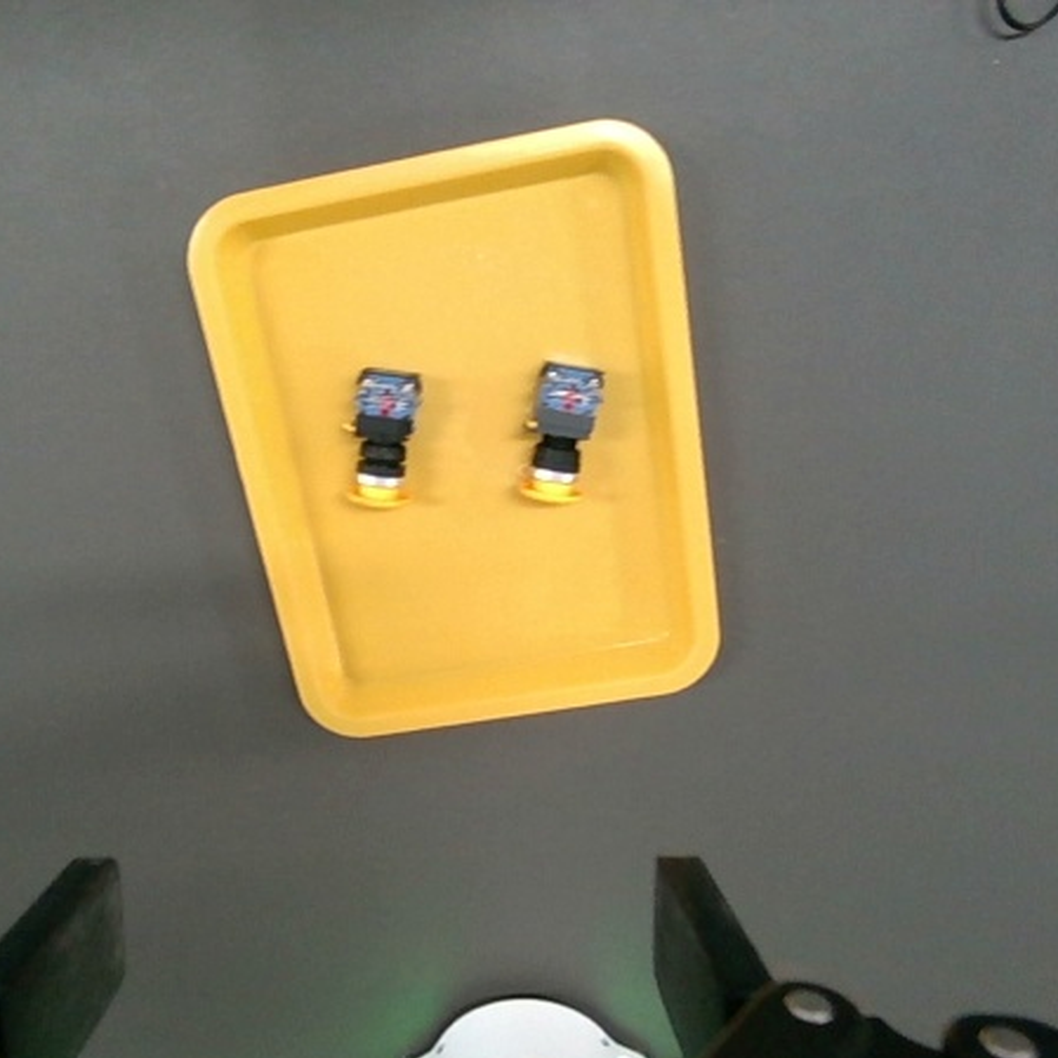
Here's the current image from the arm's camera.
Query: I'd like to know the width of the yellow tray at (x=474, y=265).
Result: Roughly 26.5 cm
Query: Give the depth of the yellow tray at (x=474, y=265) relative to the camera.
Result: Roughly 52.2 cm
